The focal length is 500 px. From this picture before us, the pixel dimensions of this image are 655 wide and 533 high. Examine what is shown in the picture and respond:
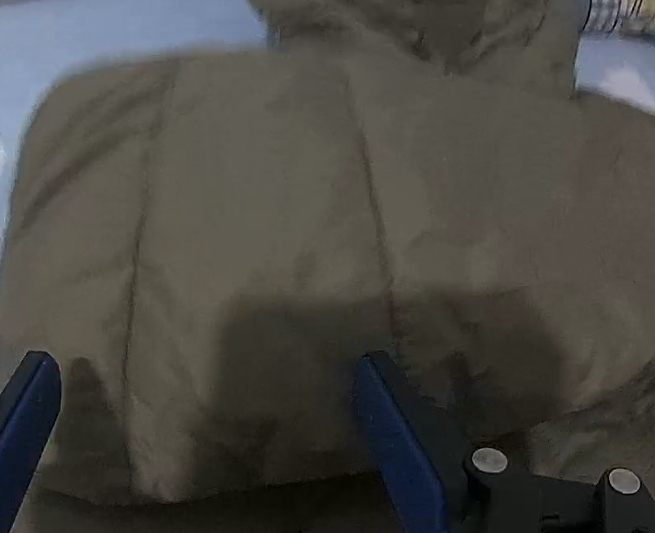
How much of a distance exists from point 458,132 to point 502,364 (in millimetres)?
95

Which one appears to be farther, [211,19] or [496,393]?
[211,19]

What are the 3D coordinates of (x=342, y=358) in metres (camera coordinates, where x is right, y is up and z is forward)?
(0.005, -0.025, 0.137)

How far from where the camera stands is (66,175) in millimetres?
157

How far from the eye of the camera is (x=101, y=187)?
0.510 ft

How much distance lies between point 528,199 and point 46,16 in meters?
0.41

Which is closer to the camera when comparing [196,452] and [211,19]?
[196,452]

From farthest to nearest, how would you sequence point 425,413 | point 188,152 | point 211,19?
point 211,19
point 188,152
point 425,413

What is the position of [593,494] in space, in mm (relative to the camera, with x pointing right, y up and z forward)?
(51, -41, 76)

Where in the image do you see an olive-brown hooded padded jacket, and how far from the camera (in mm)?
[360,202], 158 mm

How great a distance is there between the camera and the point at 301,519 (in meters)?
0.14

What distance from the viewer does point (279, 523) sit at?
0.13 metres

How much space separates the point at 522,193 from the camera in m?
0.18

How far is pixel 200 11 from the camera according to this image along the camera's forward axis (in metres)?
0.38

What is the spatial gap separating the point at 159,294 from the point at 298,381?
0.05m

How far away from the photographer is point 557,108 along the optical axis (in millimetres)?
235

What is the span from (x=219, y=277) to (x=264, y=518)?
0.07 metres

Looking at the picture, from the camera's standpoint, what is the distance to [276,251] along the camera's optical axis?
0.15 m
